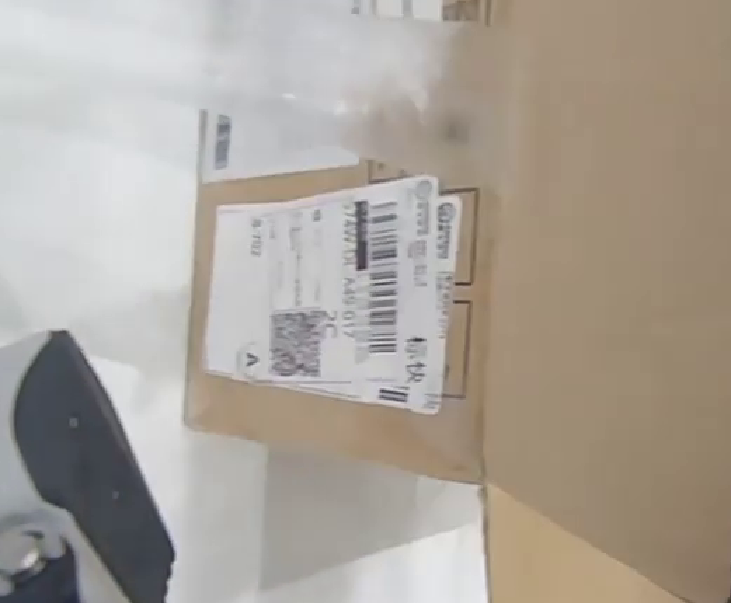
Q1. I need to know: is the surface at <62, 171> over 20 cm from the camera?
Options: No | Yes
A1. Yes

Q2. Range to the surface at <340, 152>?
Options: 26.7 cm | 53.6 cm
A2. 26.7 cm

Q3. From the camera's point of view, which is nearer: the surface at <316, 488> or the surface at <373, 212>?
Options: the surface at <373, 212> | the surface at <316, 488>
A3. the surface at <373, 212>

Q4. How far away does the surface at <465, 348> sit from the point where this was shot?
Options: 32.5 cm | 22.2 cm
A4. 22.2 cm

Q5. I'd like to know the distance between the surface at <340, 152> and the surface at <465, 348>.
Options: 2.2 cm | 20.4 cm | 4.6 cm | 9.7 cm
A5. 9.7 cm

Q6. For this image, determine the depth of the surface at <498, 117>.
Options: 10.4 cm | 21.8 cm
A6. 21.8 cm

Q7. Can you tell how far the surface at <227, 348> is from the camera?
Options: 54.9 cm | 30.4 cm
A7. 30.4 cm

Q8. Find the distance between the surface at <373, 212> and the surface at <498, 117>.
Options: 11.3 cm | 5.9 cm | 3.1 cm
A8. 5.9 cm

